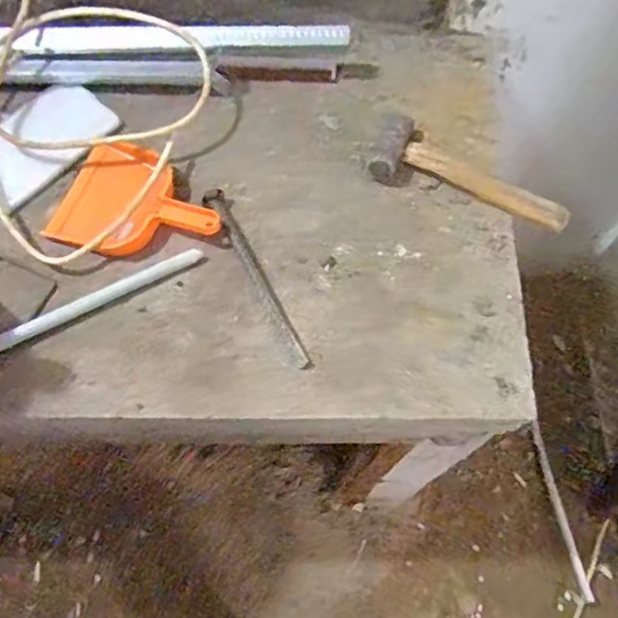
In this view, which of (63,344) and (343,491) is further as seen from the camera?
(343,491)

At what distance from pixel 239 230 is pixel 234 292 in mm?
88

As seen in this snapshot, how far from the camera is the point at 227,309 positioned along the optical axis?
0.700m

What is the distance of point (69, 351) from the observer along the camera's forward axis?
665mm

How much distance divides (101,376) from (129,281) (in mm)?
125

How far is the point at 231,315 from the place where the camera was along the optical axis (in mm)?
697

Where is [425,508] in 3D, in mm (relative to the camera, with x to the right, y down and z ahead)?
(252, 435, 1238)

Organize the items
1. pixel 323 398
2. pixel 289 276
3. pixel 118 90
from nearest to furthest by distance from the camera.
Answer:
pixel 323 398 → pixel 289 276 → pixel 118 90

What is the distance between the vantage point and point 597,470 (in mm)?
1290

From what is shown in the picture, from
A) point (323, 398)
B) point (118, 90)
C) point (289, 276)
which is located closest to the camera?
point (323, 398)

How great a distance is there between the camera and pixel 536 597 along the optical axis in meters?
1.195

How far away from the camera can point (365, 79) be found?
867 millimetres

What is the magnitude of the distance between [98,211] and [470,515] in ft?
3.232

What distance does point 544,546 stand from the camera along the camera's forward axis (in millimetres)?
1241

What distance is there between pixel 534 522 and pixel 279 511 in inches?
21.91

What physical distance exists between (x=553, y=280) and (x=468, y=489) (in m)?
0.510

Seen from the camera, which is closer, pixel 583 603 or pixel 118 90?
pixel 118 90

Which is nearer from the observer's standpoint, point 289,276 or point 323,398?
point 323,398

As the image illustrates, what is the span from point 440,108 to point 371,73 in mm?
112

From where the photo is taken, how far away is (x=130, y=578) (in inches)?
46.69

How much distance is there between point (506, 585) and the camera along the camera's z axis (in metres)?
1.205

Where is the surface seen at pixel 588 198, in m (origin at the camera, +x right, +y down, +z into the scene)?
(0.541, -0.208, 1.204)

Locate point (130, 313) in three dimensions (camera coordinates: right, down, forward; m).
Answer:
(-0.216, 0.006, 0.691)
